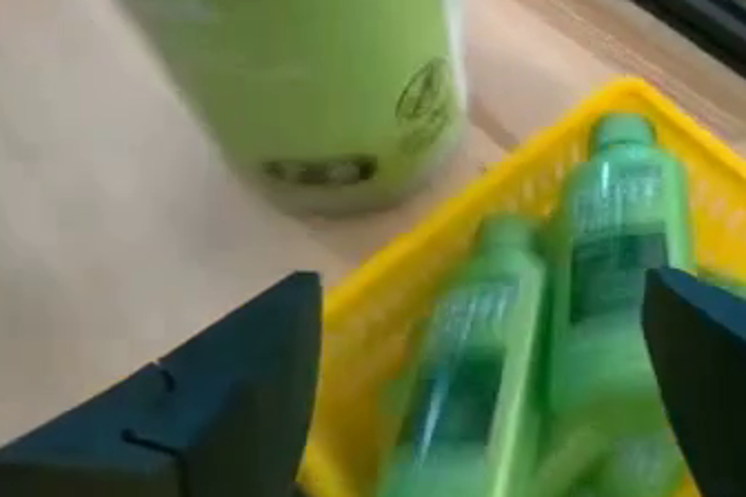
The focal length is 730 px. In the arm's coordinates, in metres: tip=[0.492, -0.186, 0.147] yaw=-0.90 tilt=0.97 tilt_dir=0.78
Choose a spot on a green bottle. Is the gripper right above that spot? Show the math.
Green bottle: at (454, 484)
Spot straight below the gripper: (520, 432)
Offset right in the picture ≈ -0.016 m
Offset up in the picture ≈ -0.012 m
Picture right, in the arm's axes = (cos(yaw), sin(yaw)) = (cos(-0.90), sin(-0.90)) = (0.622, -0.783)
Picture up, in the arm's axes = (-sin(yaw), cos(yaw)) = (0.783, 0.622)
Move = offset right × picture right + offset up × picture up = -0.016 × (0.622, -0.783) + (-0.012) × (0.783, 0.622) = (-0.019, 0.005) m
Target = tip + move = (0.492, -0.186) + (-0.019, 0.005) = (0.473, -0.181) m
Distance to move = √((-0.019)² + 0.005²) = 0.01965 m
Lined up (within 0.02 m)? 0.01965 < 0.02, so yes
